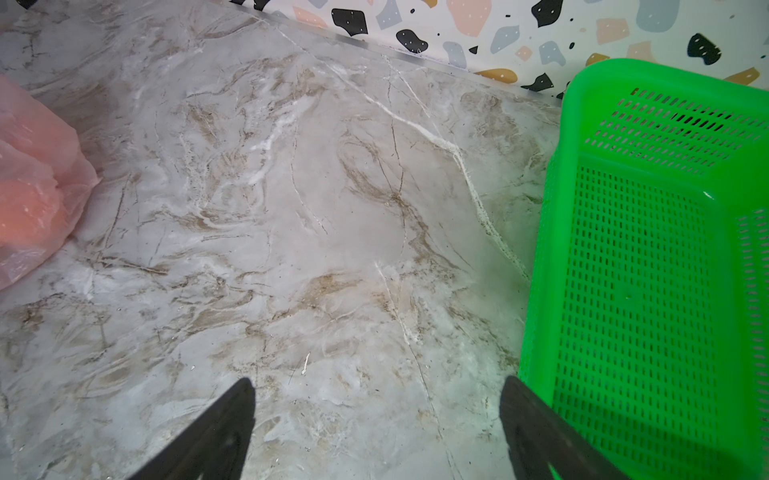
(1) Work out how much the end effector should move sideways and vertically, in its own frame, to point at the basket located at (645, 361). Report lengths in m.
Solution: right: 0.260 m and down: 0.130 m
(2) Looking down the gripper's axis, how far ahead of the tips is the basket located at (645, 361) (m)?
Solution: approx. 0.125 m
